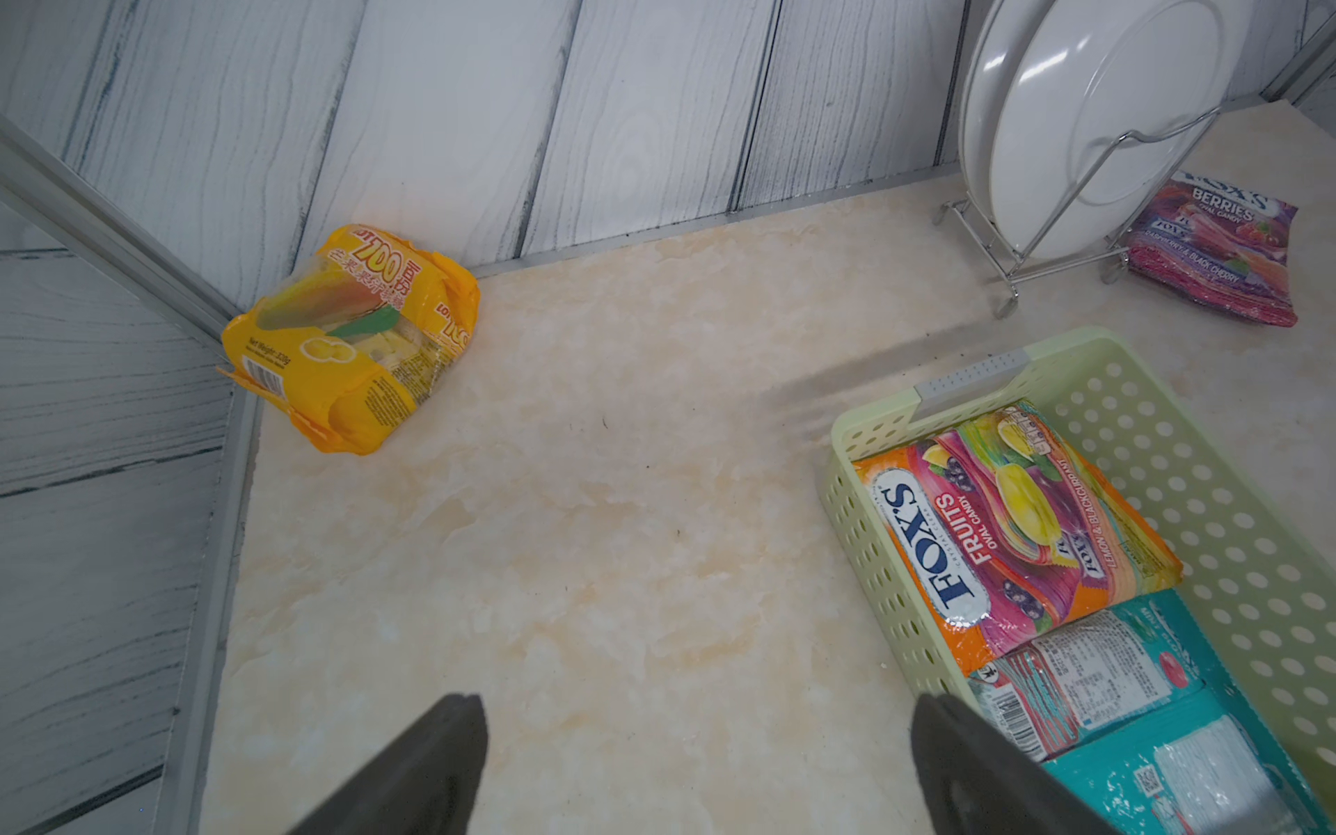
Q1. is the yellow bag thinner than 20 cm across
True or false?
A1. True.

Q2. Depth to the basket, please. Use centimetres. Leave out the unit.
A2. 31.9

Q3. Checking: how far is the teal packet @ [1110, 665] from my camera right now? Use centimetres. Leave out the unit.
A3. 26.9

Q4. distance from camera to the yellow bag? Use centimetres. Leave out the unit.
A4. 35.3

